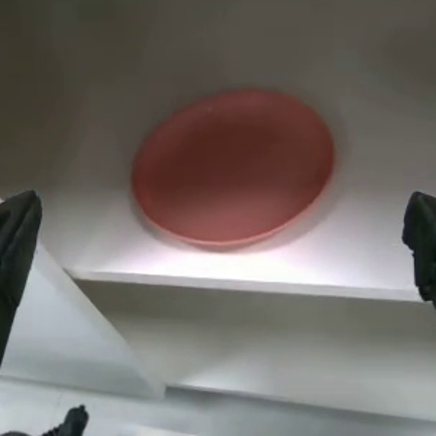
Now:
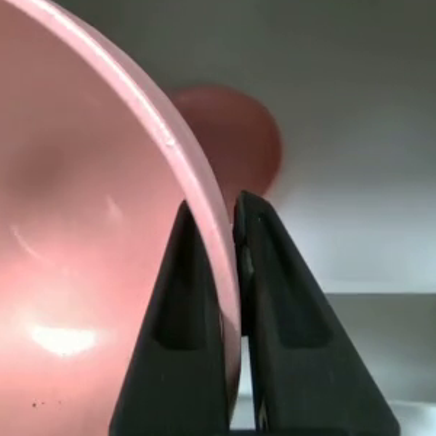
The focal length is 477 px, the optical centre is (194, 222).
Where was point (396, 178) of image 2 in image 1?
out of view
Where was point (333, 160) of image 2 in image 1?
[386, 169]
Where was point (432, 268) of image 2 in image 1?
out of view
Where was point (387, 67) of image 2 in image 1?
out of view
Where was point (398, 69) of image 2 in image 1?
out of view
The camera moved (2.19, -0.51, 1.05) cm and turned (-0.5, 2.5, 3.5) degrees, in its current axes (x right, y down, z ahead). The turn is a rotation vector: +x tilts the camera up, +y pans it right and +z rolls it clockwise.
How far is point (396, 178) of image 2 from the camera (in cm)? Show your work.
Match in image 1: out of view, so can't triangulate
Depth ≈ 32.0 cm
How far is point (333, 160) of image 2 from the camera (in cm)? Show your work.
Match in image 1: (386, 169)
Lens distortion: small
With the camera's turn undone = (386, 169) rotated by (0.5, -2.5, -3.5) degrees = (359, 155)
Disparity in x = 359 - 333 = 26 px
Pixels from centre = 359 - 194 = 165 px
Depth = (focal length · move right - pixels from centre · move ahead) / disparity = (477 · 2.19 - 165 · 1.05) / 26 = (1044.63 - 173.25) / 26 = 871.38 / 26 = 33.5 cm
